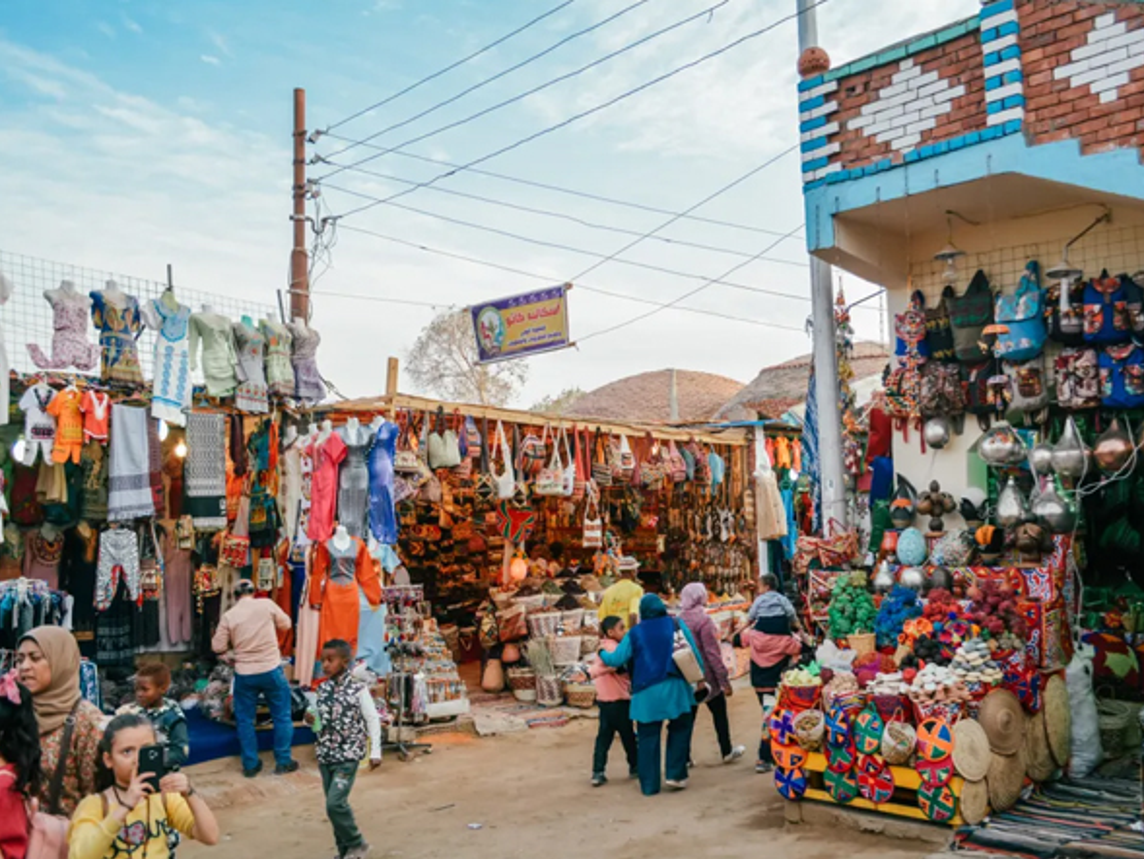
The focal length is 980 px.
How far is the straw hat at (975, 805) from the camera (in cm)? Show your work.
Endpoints: (974, 781), (974, 824)
Physical size ≈ 25.1 cm
Size in the image = 824 - 781 = 43 px
Depth = focal length · physical size / size in the image = 980 · 25.1 / 43 = 572.0 cm
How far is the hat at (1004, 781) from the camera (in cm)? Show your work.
Endpoints: (995, 752), (999, 812)
Physical size ≈ 36.4 cm
Size in the image = √((999 - 995)² + (812 - 752)²) = 60 px
Depth = focal length · physical size / size in the image = 980 · 36.4 / 60 = 594.5 cm
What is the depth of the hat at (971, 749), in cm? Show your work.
Endpoints: (971, 718), (971, 781)
Physical size ≈ 36.4 cm
Size in the image = 781 - 718 = 63 px
Depth = focal length · physical size / size in the image = 980 · 36.4 / 63 = 566.2 cm
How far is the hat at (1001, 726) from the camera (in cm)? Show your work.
Endpoints: (1001, 688), (1001, 755)
Physical size ≈ 40.3 cm
Size in the image = 755 - 688 = 67 px
Depth = focal length · physical size / size in the image = 980 · 40.3 / 67 = 589.5 cm
